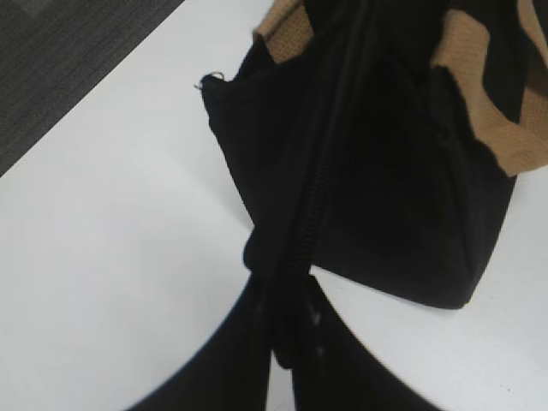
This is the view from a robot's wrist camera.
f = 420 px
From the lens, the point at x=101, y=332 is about 12 inches away.
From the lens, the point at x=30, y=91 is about 48 inches away.
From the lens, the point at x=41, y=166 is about 15 inches away.
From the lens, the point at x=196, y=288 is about 12 inches away.
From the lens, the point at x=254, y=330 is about 3 inches away.
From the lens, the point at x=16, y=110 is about 48 inches away.
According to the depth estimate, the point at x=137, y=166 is 14 inches from the camera.
